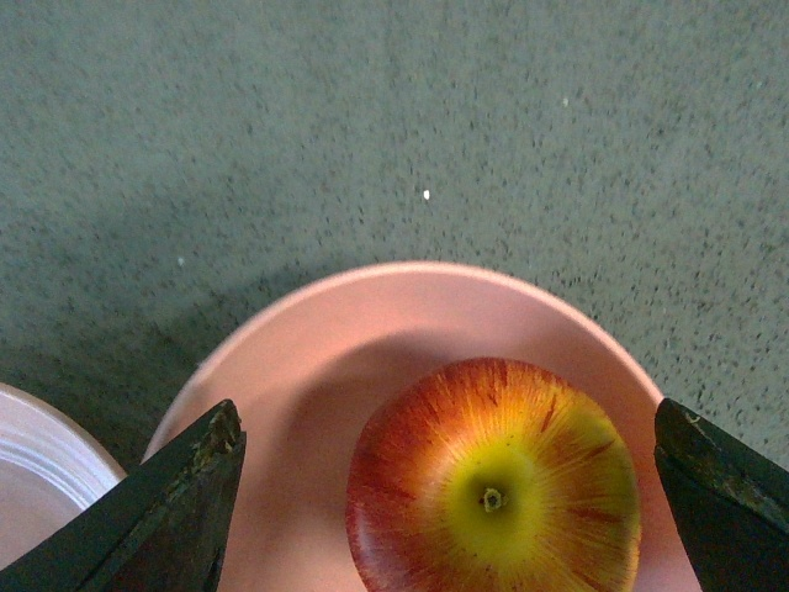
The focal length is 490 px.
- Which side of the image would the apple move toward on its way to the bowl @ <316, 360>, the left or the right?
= left
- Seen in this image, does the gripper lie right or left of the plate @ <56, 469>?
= right
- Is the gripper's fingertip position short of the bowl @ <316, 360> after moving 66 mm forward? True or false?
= false
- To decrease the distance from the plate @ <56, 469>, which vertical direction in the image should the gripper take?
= down
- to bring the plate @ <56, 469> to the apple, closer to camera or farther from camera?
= closer
